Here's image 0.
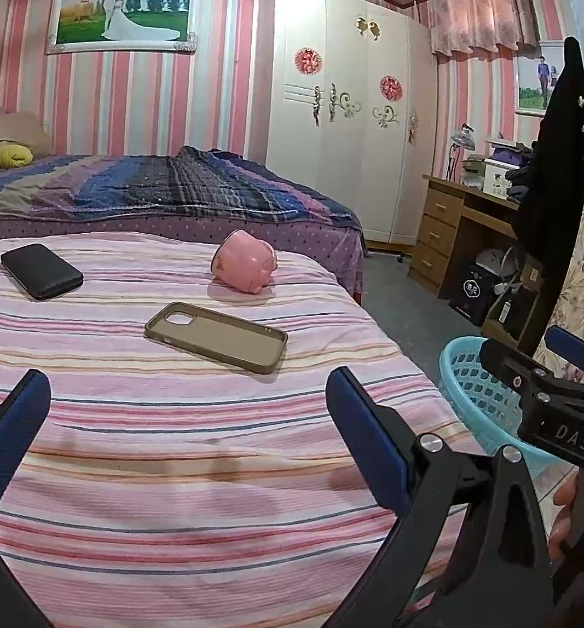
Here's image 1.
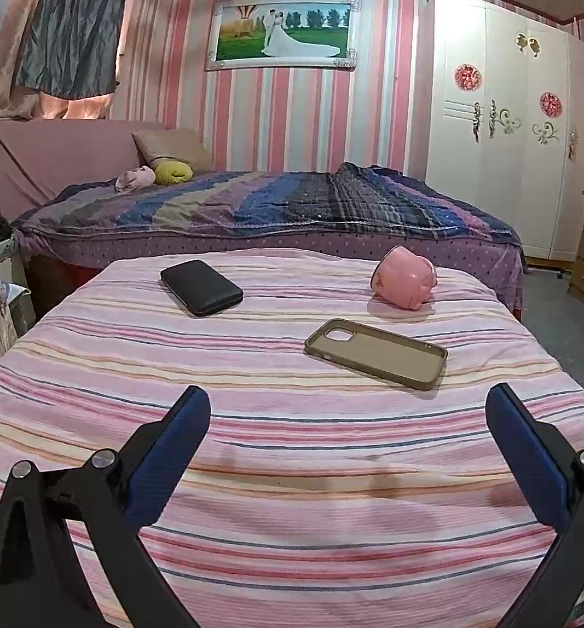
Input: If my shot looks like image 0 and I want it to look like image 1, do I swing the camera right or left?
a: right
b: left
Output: b
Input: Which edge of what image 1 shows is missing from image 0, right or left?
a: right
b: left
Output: b
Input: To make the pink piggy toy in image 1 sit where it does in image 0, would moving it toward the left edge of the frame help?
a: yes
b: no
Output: a
